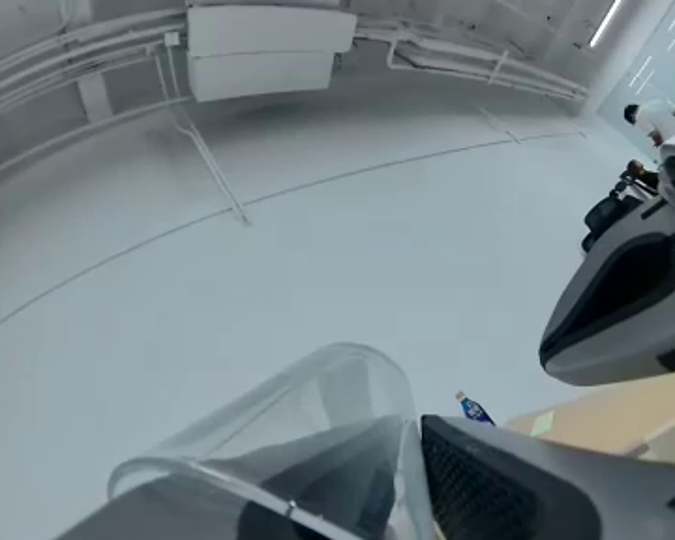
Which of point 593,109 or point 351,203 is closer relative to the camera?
point 351,203

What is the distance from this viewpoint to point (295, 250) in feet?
3.667

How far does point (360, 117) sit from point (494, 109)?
167.5 cm

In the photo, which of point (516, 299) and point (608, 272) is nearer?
point (608, 272)

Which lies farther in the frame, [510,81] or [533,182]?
[510,81]

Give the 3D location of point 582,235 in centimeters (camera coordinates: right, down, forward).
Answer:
(164.3, -25.9, 147.3)

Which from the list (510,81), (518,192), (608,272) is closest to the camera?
(608,272)

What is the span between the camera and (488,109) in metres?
2.387

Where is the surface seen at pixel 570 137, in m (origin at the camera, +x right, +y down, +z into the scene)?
(2.813, -1.727, 2.596)

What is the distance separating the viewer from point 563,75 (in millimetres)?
3244

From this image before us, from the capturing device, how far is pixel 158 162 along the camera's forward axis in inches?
51.71

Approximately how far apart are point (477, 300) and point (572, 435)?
0.700 m

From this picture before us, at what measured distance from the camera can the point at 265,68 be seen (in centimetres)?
137.6

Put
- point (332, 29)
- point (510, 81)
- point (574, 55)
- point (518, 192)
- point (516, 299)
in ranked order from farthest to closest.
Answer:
point (574, 55)
point (510, 81)
point (518, 192)
point (332, 29)
point (516, 299)

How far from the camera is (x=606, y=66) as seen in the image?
2.739 meters

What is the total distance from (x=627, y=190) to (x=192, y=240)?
12.016ft

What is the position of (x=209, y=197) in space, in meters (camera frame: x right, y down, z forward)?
(-0.568, -0.313, 1.223)

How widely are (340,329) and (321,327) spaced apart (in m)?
0.063

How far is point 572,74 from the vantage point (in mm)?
3190

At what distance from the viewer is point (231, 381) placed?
82.2cm

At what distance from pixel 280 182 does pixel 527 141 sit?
231.2 centimetres

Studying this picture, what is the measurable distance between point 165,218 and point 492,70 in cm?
276.4

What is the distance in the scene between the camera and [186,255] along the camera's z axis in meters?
1.051
